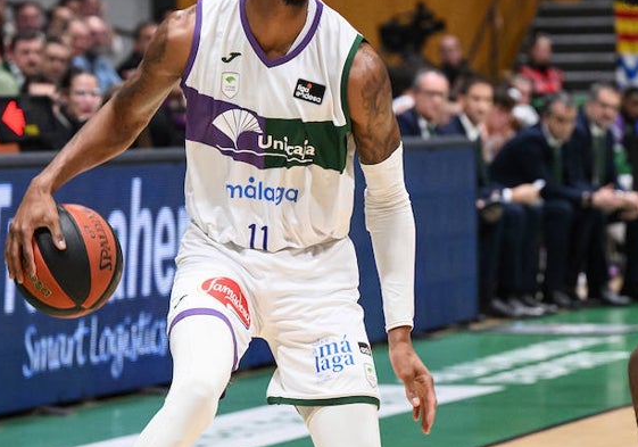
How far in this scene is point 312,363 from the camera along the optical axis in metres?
5.93

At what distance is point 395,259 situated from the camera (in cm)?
604

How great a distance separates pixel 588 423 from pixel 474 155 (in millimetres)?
5046

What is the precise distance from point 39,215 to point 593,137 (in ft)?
36.7

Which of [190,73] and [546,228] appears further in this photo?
[546,228]

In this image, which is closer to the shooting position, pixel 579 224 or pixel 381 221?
pixel 381 221

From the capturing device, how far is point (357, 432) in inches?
234

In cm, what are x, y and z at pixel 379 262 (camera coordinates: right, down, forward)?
(18, 11, 607)

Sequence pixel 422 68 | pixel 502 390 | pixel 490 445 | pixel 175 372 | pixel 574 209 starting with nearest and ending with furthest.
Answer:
pixel 175 372
pixel 490 445
pixel 502 390
pixel 574 209
pixel 422 68

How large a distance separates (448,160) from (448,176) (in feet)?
0.38

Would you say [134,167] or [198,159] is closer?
[198,159]

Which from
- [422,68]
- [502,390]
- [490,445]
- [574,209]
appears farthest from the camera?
[422,68]

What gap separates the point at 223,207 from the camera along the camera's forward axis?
6.02 meters

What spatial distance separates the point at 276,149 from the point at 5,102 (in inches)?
249

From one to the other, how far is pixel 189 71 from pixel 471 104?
34.7 feet

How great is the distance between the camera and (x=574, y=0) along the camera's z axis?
27.5 m

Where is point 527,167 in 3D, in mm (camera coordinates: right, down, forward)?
(1599, -429, 15877)

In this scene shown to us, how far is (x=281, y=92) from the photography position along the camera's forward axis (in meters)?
5.91

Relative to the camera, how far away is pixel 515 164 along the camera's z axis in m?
15.9

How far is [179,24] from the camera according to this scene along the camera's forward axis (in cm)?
597

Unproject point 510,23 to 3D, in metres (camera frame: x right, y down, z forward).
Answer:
(2.50, -2.61, 27.04)

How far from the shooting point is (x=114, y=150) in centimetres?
597

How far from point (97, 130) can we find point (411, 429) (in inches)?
185
